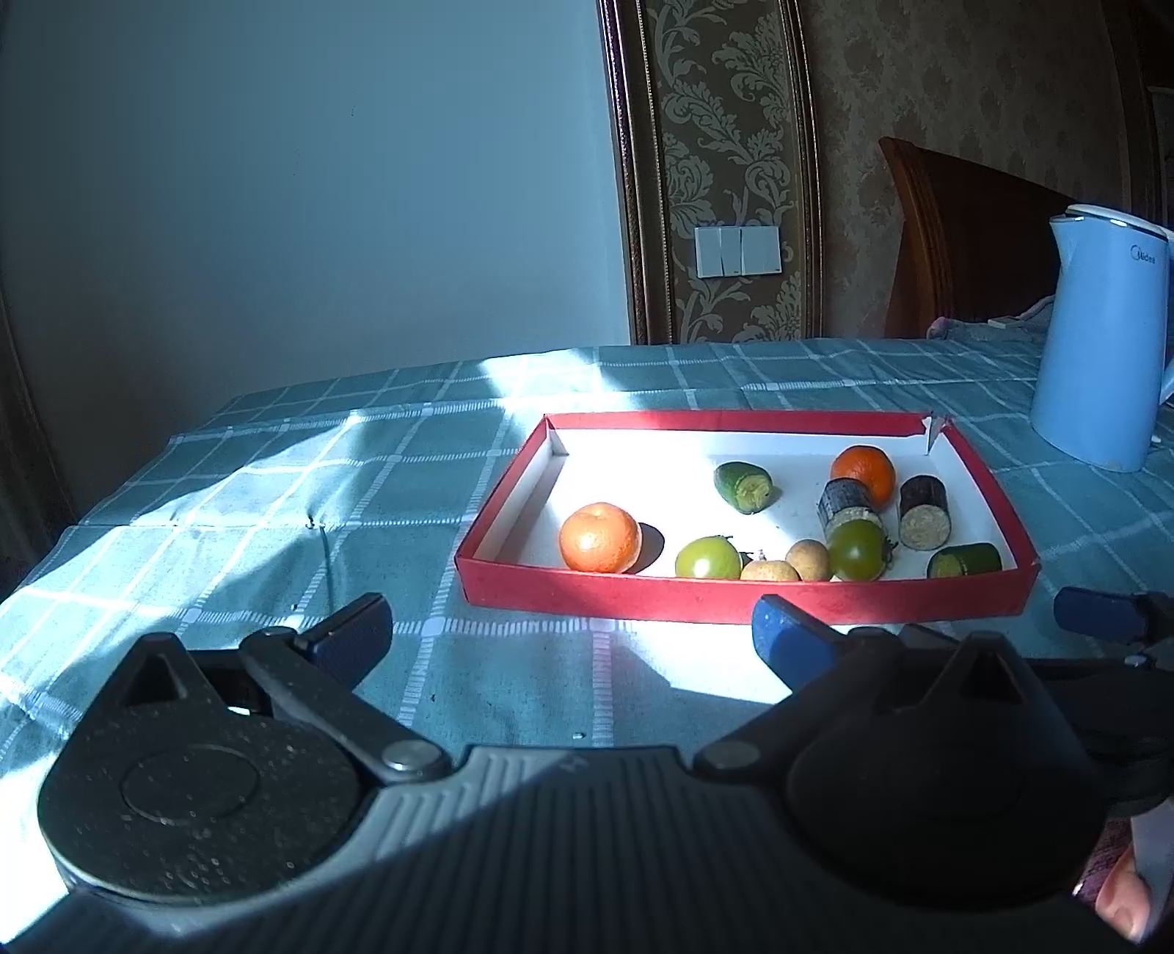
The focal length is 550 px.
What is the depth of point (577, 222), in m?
0.84
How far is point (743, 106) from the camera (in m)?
0.77
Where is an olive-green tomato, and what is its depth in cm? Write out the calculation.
Pixel: (711, 558)
Edges: (677, 556), (740, 558)
Apparent size = √((740 - 677)² + (558 - 556)²) = 63 px
Actual size ≈ 3.1 cm
Depth = focal length · actual size / apparent size = 550 · 3.1 / 63 = 27.1 cm
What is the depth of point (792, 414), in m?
0.38
